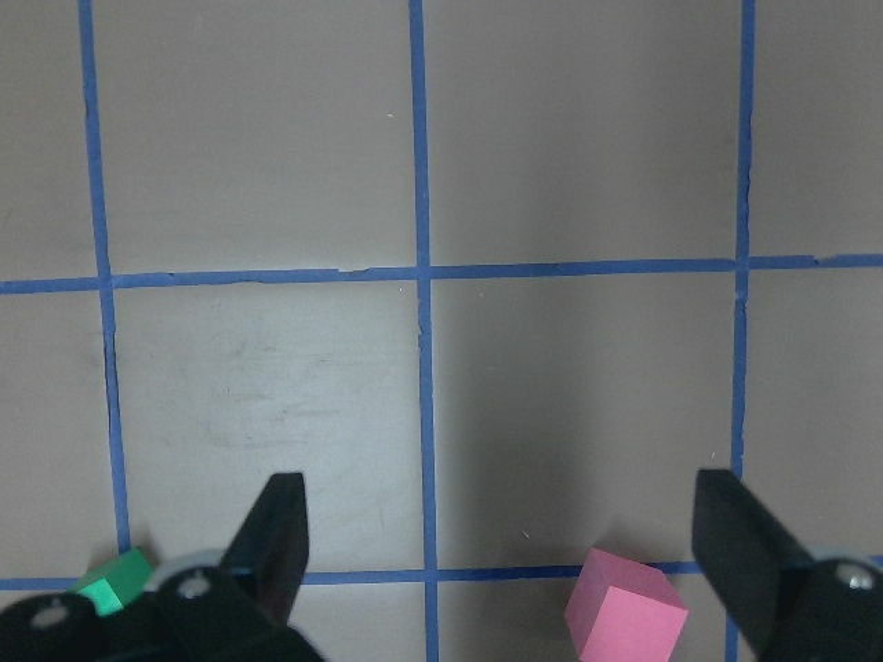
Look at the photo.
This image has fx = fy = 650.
fingertips to the green cube at pixel (115, 582) (cm): left by 25.7, down by 20.0, forward by 25.7
the pink cube at pixel (627, 614) forward offset from the jaw tips along the gripper's axis (cm): 24.9
the pink cube at pixel (627, 614) side relative to gripper (left/right): right
